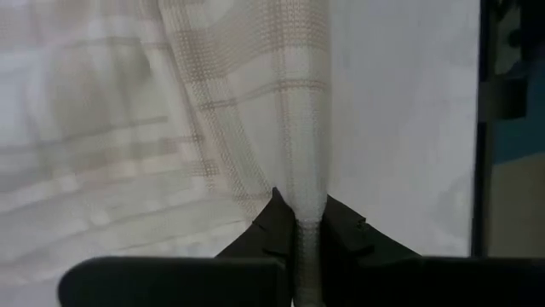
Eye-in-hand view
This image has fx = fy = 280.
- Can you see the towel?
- yes
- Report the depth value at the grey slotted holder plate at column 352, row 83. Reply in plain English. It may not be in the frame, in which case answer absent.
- absent
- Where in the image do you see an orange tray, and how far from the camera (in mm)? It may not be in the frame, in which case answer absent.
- absent
